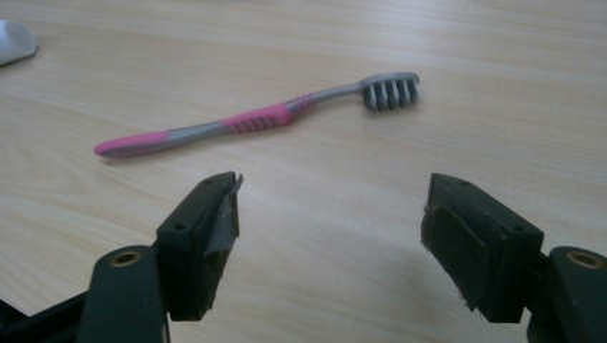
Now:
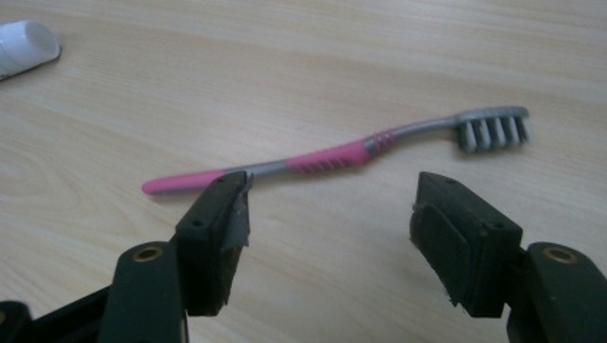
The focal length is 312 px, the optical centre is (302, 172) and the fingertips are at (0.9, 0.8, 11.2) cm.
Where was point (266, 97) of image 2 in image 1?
[213, 78]
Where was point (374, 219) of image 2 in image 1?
[296, 167]
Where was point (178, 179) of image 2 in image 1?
[128, 141]
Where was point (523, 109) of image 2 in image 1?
[414, 74]
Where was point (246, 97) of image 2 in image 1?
[196, 79]
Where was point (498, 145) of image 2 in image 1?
[396, 104]
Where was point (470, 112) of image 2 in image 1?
[372, 77]
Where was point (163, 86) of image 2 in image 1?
[126, 74]
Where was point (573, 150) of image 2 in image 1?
[454, 106]
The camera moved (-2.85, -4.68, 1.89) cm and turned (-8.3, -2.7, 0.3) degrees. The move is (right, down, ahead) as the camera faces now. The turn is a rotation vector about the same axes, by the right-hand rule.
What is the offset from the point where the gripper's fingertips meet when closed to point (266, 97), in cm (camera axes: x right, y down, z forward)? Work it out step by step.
Match in image 1: (213, 78)
Lens distortion: small
With the camera's turn undone = (213, 78) rotated by (8.3, 2.7, -0.3) degrees = (224, 28)
Parallax in y = 28 - 97 = -69 px
Pixels from centre = 28 - 172 = -144 px
Depth = (focal length * move down - pixels from centre * move ahead) / parallax = (312 * (-4.68) - (-144) * 1.89) / (-69) = (-1460.16 - (-272.16)) / (-69) = -1188 / (-69) = 17.2 cm
Right of the camera = (x - centre x) * depth / focal length = (266 - 302) * 17.2 / 312 = -2.0 cm
Down from the camera = (y - centre y) * depth / focal length = (97 - 172) * 17.2 / 312 = -4.1 cm
Offset = (right, down, depth) - fingertips = (-2.0, -4.1, 17.2) - (0.9, 0.8, 11.2) = (-2.9, -4.9, 6.0) cm
Between the fingers? no
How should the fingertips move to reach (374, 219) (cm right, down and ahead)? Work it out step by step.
Match in image 1: (296, 167)
Lens distortion: small
With the camera's turn undone = (296, 167) rotated by (8.3, 2.7, -0.3) degrees = (311, 121)
Parallax in y = 121 - 219 = -98 px
Pixels from centre = 121 - 172 = -51 px
Depth = (focal length * move down - pixels from centre * move ahead) / parallax = (312 * (-4.68) - (-51) * 1.89) / (-98) = (-1460.16 - (-96.39)) / (-98) = -1363.77 / (-98) = 13.9 cm
Right of the camera = (x - centre x) * depth / focal length = (374 - 302) * 13.9 / 312 = 3.2 cm
Down from the camera = (y - centre y) * depth / focal length = (219 - 172) * 13.9 / 312 = 2.1 cm
Offset = (right, down, depth) - fingertips = (3.2, 2.1, 13.9) - (0.9, 0.8, 11.2) = (2.3, 1.3, 2.7) cm
Between the fingers? no
